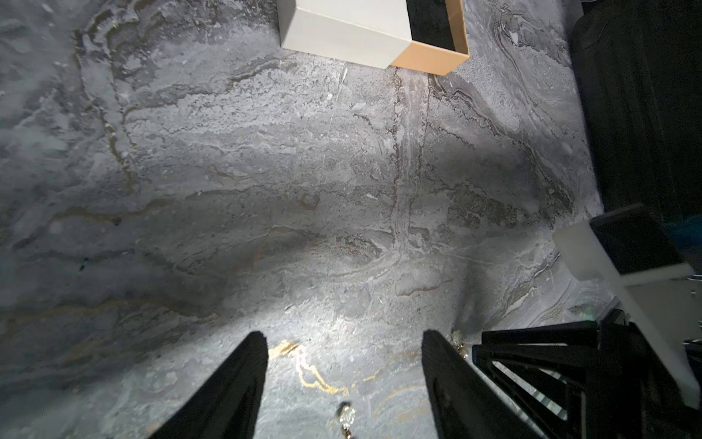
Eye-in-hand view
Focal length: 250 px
The surface at <625, 155> or the surface at <206, 406>, which one's closer?
the surface at <206, 406>
Which one's further back, the surface at <431, 217> or the surface at <478, 107>?
the surface at <478, 107>
From the camera's viewpoint, is the surface at <448, 131> closer in than the surface at <618, 341>? Yes or no?
no
Is the surface at <242, 326> less than 30 centimetres from the camera? Yes or no?
yes
What's the as-the-crow-flies distance from the surface at <206, 406> to the surface at <431, 217>, in centimetres? A rough figure will do. Spell it out.
twenty-one centimetres
If you stretched a string from the surface at <478, 107> straight to the surface at <448, 131>, how long would it be, in centimetres? A rough figure will do. Spell it out.
six centimetres
